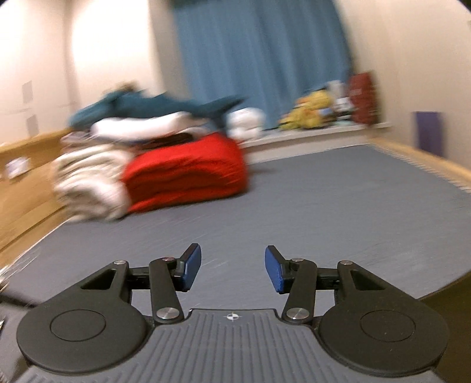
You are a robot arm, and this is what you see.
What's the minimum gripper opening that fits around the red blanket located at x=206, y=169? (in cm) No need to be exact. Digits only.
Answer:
26
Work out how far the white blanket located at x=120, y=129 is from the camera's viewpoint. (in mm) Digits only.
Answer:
996
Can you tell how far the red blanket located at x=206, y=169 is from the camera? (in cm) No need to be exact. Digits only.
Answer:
88
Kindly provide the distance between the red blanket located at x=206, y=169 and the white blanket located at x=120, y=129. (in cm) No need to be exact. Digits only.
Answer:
55
